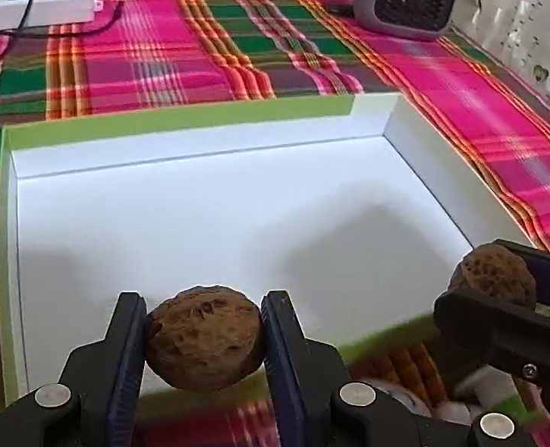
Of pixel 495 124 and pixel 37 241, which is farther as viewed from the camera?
pixel 495 124

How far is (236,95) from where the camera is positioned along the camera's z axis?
31.9cm

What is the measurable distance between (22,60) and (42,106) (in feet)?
0.244

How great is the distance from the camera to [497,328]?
0.412 feet

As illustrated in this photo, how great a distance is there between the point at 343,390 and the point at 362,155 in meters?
0.228

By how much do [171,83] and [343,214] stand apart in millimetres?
154

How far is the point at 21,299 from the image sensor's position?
0.580 feet

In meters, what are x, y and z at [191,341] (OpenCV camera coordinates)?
(-0.019, 0.027, 0.104)

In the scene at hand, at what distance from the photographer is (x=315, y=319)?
0.207 meters

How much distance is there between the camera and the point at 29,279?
18.4 cm

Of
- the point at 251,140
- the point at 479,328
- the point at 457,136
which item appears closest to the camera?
the point at 479,328

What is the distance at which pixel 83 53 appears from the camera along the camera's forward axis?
32.3 centimetres

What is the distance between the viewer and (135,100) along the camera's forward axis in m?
0.292

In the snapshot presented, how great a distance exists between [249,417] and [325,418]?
100mm

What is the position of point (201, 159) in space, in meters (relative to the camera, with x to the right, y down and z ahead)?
(-0.041, -0.036, 0.260)

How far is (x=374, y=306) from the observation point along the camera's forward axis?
0.218m

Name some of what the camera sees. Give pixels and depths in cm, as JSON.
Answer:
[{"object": "power strip", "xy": [21, 1], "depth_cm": 32.8}, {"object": "plaid cloth", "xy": [127, 64], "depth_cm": 32.0}, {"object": "brown walnut", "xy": [203, 338], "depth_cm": 10.4}, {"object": "shallow white box", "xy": [203, 202], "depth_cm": 23.9}]

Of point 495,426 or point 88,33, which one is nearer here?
point 495,426
